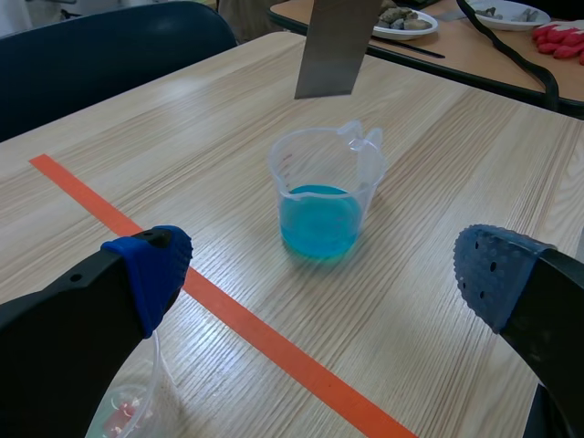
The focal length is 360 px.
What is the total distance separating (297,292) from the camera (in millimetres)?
300

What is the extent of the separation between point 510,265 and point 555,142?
19.64 inches

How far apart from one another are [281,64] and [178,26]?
190mm

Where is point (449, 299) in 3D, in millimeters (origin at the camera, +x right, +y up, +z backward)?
(129, -62, -299)

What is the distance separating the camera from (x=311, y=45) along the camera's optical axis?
0.195 m

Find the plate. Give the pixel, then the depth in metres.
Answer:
[333, 46], 0.200 metres

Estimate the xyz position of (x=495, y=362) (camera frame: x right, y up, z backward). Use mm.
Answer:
(148, -101, -263)

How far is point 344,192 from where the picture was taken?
0.357m

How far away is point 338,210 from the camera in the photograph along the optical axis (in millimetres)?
286

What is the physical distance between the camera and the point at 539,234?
355 millimetres

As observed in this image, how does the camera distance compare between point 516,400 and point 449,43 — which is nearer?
point 516,400

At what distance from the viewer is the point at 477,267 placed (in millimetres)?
98

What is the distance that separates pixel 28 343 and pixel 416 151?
1.475 feet

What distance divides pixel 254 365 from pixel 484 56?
705mm

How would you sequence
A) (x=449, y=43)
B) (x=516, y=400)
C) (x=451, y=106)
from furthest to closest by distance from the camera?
(x=449, y=43), (x=451, y=106), (x=516, y=400)

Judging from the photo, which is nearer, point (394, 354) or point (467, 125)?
point (394, 354)

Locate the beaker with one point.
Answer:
(321, 205)

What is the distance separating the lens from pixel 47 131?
0.457m

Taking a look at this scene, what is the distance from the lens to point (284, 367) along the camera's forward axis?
0.256 m
